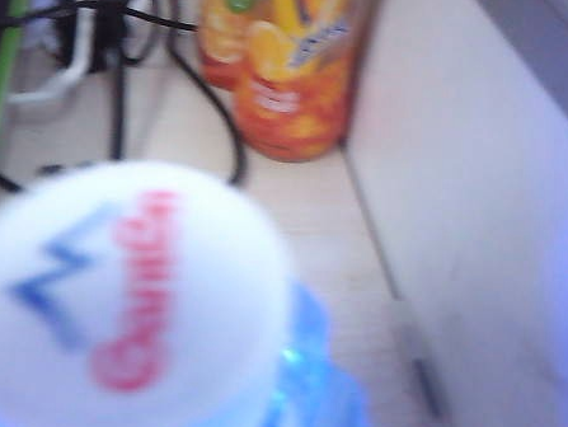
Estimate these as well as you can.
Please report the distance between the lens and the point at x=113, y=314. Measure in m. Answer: Depth: 0.048 meters.
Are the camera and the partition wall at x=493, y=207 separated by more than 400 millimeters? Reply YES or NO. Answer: NO
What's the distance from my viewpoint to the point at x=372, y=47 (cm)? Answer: The depth is 29.8 centimeters.
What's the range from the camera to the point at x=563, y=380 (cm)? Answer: Around 17.0 centimeters.
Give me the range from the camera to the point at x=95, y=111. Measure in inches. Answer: It's 13.4 inches away.
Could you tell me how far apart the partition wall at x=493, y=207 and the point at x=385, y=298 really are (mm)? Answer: ~88 millimeters
